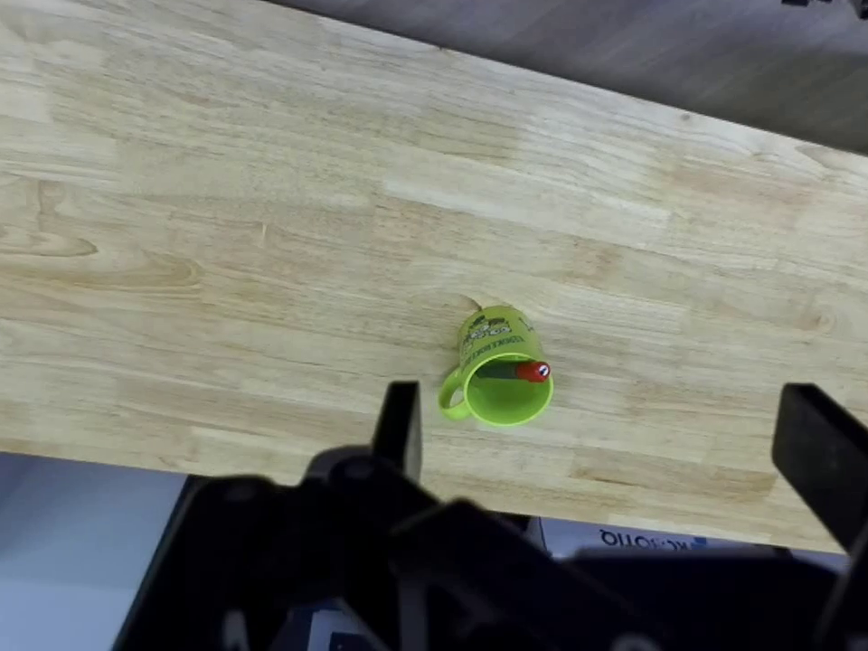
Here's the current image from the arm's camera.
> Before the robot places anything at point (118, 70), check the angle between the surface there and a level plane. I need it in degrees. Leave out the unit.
0
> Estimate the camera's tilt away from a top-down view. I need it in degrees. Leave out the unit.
29
